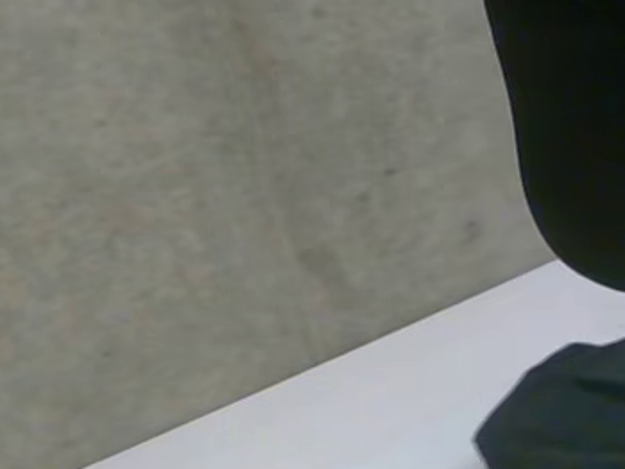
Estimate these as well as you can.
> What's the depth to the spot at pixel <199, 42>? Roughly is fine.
667 mm.
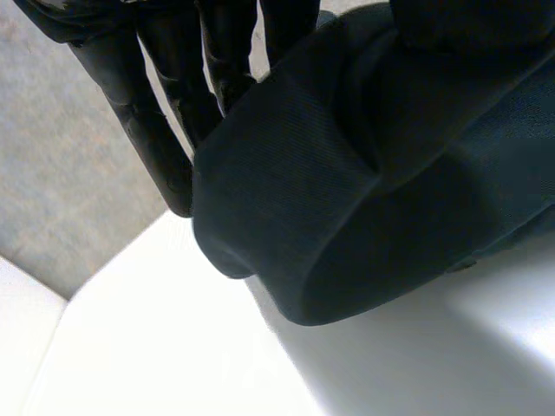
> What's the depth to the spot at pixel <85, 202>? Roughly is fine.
672 mm.
